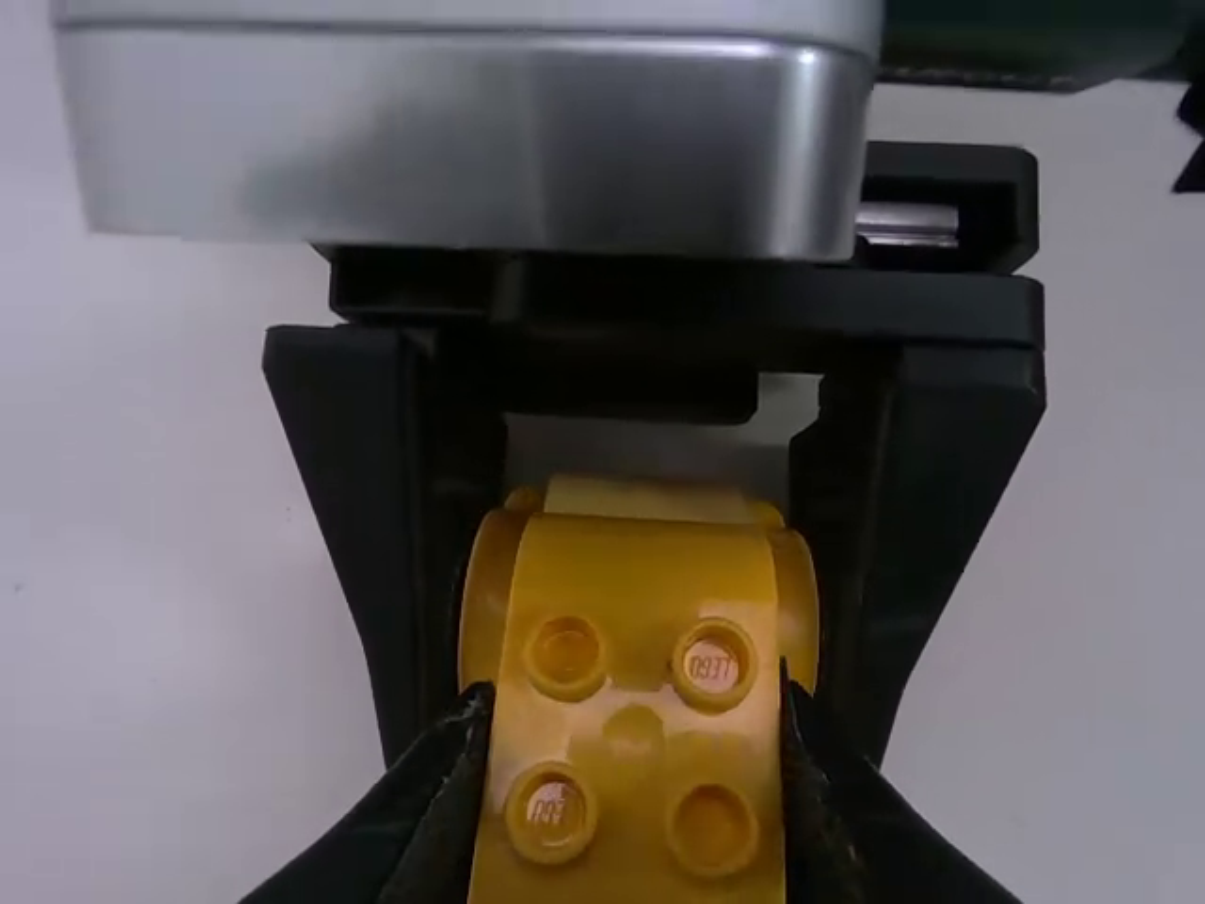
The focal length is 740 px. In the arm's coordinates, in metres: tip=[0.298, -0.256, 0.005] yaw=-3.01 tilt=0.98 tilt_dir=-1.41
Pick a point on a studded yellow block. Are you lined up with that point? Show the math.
Studded yellow block: at (629, 635)
Spot straight below the gripper: (622, 725)
Error right in the image ≈ 0.002 m
Error up in the image ≈ 0.008 m
Image right, in the arm's axes = (cos(yaw), sin(yaw)) = (cos(-3.01), sin(-3.01)) = (-0.991, -0.131)
Image up, in the arm's axes = (-sin(yaw), cos(yaw)) = (0.131, -0.991)
Move = error right × image right + error up × image up = 0.002 × (-0.991, -0.131) + 0.008 × (0.131, -0.991) = (-0.001, -0.008) m
Target = tip + move = (0.298, -0.256) + (-0.001, -0.008) = (0.297, -0.264) m
Distance to move = √((-0.001)² + (-0.008)²) = 0.008 m
Lined up (within 0.02 m)? 0.008 < 0.02, so yes
